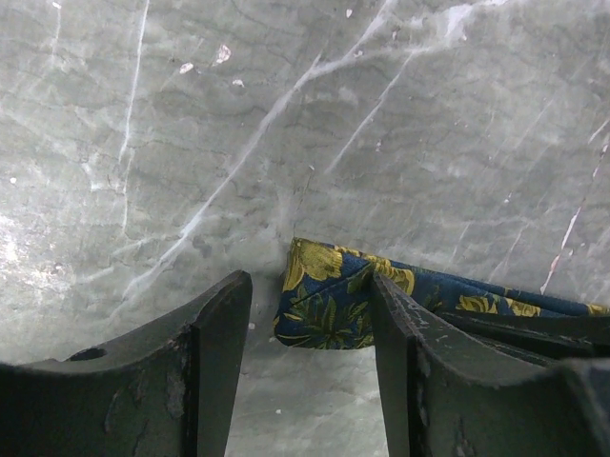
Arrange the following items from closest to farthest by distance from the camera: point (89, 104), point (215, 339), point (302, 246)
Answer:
point (215, 339) < point (89, 104) < point (302, 246)

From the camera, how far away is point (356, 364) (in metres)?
0.188

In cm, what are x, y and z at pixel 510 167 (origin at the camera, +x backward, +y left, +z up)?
(-18.9, -9.7, 2.9)

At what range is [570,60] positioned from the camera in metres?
0.185

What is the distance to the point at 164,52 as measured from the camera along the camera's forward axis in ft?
0.445

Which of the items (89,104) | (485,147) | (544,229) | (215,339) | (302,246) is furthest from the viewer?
(544,229)

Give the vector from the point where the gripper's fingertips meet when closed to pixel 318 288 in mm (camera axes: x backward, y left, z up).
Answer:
(-5, -4, -4)

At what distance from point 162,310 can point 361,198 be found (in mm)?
89

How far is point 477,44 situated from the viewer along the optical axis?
16.9 cm

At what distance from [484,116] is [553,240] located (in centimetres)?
8.1

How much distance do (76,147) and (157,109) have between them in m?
0.028

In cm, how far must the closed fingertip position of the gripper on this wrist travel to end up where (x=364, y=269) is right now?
2.5

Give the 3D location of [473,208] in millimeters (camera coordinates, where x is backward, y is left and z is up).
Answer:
(-188, -79, 10)

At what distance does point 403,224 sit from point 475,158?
4.5 cm

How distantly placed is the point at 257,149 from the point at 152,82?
0.041 metres

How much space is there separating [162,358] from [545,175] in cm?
19.6

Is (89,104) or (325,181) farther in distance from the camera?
(325,181)

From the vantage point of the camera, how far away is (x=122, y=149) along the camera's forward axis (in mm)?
139

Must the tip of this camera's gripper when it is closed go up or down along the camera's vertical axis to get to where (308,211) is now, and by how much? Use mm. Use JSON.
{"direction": "up", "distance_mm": 25}

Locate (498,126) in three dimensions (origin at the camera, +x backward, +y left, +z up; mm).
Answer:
(-182, -88, 46)

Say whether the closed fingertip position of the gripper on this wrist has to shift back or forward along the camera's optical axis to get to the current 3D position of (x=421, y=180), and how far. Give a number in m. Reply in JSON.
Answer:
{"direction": "forward", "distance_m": 0.027}

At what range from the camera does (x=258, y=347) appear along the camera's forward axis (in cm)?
17.1

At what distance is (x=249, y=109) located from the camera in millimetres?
148

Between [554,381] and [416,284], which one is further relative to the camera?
[416,284]

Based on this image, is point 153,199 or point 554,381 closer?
point 554,381

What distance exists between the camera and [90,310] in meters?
0.148

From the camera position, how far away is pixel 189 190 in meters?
0.148
